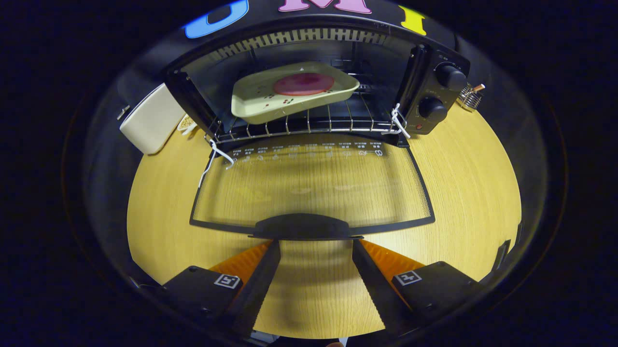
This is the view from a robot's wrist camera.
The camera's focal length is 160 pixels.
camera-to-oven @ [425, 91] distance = 11.9 cm.
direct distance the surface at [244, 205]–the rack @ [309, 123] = 14.3 cm.
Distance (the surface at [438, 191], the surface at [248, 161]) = 28.5 cm.
